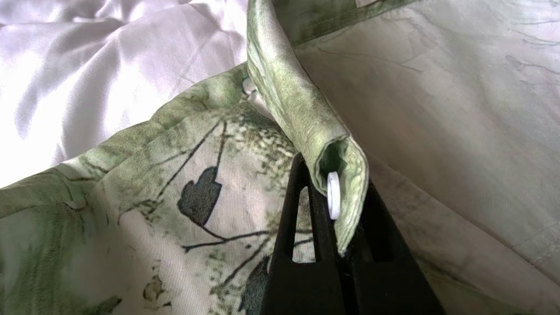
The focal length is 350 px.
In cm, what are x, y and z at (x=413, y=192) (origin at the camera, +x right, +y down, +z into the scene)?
(5.1, 1.3, 12.9)

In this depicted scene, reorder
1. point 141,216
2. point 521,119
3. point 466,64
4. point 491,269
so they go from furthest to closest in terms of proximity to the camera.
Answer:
point 466,64, point 521,119, point 141,216, point 491,269

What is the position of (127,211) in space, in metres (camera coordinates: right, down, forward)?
(-0.057, 0.020, 0.132)

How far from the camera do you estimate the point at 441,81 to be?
169mm

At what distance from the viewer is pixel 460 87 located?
0.546 feet

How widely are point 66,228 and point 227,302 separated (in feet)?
0.210

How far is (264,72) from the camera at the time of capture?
5.60 inches

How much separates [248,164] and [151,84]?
79 mm

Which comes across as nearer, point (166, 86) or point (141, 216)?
point (141, 216)

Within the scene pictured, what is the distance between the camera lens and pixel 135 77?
0.186 metres

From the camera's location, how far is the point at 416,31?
0.190 meters

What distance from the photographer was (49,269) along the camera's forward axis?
117 mm

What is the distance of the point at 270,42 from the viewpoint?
0.444 feet

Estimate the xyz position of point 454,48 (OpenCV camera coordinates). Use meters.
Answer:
(0.092, -0.057, 0.182)

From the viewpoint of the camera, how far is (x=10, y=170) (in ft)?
0.513

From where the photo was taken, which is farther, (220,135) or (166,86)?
(166,86)

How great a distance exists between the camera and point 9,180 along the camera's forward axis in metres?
0.154

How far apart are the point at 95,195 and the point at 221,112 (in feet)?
0.199

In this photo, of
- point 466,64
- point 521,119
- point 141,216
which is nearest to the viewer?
point 141,216

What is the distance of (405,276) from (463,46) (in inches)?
6.06

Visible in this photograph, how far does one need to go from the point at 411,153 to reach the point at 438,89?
43 mm

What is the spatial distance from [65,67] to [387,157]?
0.174 metres

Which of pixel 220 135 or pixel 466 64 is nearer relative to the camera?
pixel 220 135
